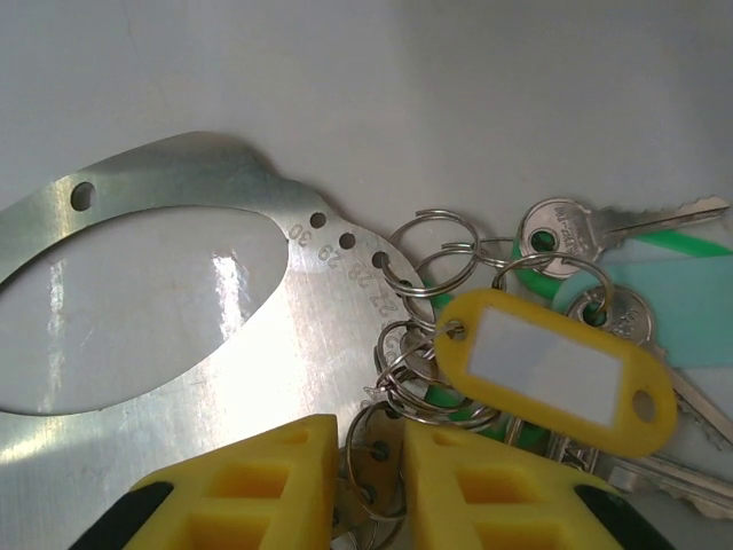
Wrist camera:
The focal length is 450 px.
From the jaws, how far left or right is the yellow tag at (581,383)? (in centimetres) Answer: Close to 3.8 cm right.
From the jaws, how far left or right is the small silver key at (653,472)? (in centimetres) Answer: Close to 5.6 cm right.
